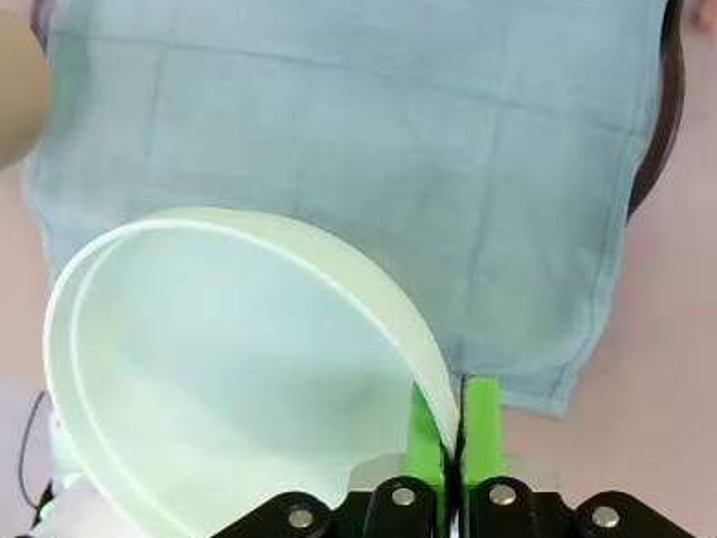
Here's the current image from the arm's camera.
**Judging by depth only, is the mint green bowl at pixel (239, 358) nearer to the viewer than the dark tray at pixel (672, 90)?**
Yes

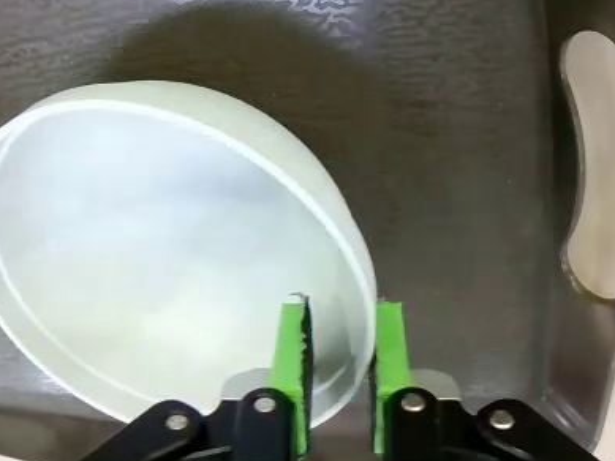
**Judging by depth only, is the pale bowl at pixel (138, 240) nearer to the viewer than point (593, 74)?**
No

